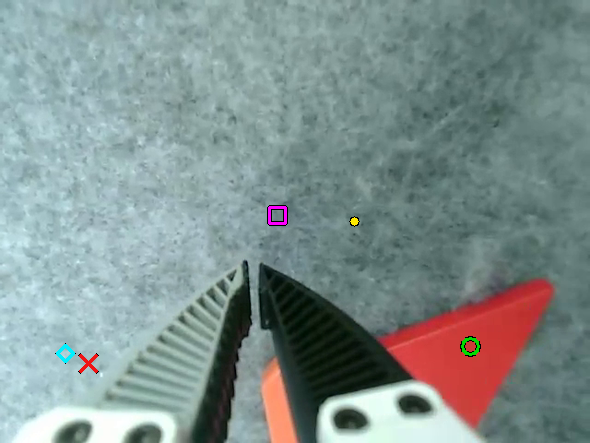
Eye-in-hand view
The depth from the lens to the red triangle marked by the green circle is 5.2 inches.
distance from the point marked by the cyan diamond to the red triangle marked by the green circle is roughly 5.3 inches
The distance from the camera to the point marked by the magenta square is 5.2 inches.
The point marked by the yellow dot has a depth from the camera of 5.1 inches.
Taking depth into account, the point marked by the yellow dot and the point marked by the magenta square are 1.0 inches apart.
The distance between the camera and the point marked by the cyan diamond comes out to 5.7 inches.
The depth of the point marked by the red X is 5.7 inches.
